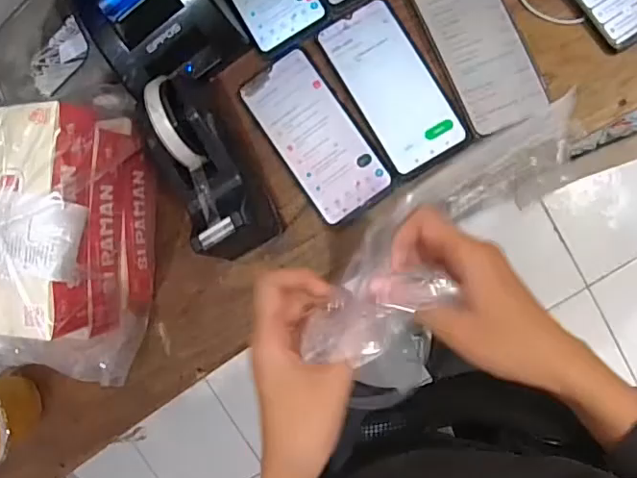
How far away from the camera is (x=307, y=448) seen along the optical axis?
1.114 ft

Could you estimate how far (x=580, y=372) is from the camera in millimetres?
319

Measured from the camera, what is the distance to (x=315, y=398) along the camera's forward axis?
340mm

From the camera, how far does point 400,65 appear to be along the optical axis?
20.51 inches

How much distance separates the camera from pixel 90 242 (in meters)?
0.467

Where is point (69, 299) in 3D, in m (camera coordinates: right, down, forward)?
(-0.195, 0.039, 0.431)

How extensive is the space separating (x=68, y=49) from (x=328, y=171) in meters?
0.343

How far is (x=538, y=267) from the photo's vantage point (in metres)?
1.260

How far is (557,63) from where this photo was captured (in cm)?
50.1

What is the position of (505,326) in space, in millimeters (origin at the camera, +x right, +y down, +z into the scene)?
(106, 49, 321)

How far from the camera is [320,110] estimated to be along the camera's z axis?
1.762 feet

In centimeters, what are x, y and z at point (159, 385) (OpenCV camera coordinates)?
(-16.9, 14.3, 58.6)

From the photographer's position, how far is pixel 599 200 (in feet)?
4.130
